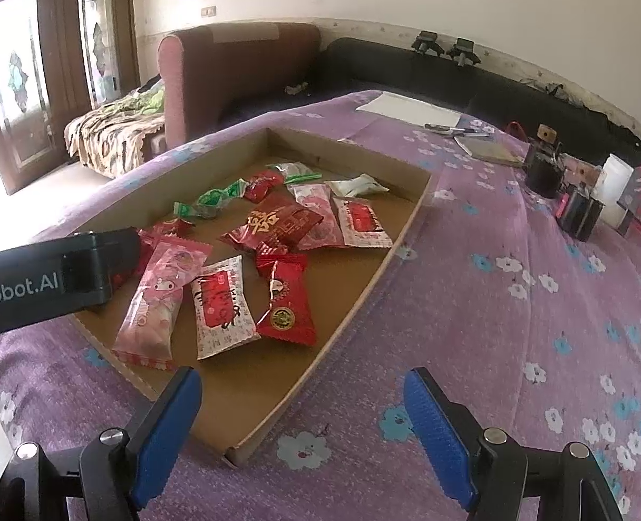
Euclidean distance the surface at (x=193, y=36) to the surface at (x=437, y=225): 130.2 cm
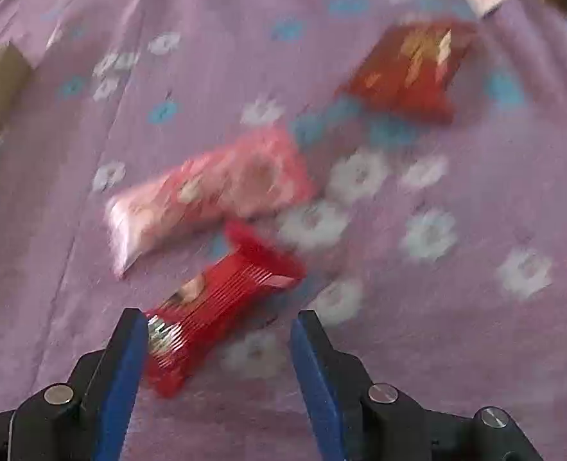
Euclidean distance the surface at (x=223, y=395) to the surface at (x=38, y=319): 10.4 cm
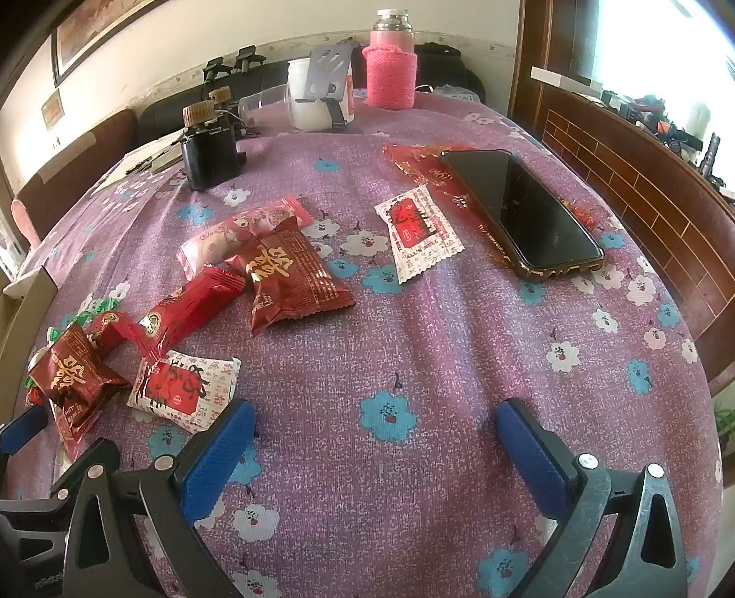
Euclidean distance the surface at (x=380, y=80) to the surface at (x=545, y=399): 45.5 cm
